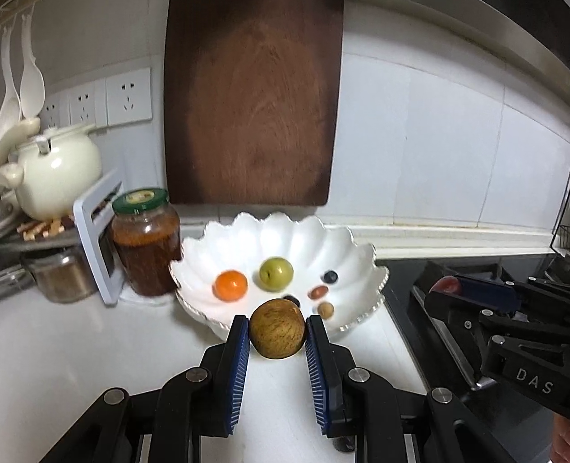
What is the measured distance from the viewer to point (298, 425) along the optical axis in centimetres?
22.1

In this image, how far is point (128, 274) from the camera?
13.81 inches

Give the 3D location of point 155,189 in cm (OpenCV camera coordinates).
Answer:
(-18.7, -6.4, 36.8)

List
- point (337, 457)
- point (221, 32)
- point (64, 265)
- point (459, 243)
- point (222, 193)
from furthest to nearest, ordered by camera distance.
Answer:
point (459, 243), point (222, 193), point (221, 32), point (64, 265), point (337, 457)

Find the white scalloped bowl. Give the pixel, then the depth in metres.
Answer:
(352, 253), 0.425 metres

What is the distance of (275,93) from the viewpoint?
380 mm

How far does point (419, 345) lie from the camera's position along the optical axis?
1.018 feet

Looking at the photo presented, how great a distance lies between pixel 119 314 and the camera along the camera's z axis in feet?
1.099

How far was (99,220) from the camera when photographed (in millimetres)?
314

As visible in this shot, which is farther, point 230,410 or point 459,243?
point 459,243

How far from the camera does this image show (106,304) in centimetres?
35.0

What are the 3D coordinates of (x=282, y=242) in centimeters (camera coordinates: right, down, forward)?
(-0.5, 1.9, 48.3)

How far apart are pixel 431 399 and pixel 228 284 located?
1.054ft

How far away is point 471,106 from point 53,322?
839 mm

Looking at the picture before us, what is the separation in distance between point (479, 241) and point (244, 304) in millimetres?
579

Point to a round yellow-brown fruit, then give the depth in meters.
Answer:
(278, 328), 0.105 meters

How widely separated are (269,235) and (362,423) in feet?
1.411

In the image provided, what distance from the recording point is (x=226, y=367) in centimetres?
8.2

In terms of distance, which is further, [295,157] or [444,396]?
[295,157]
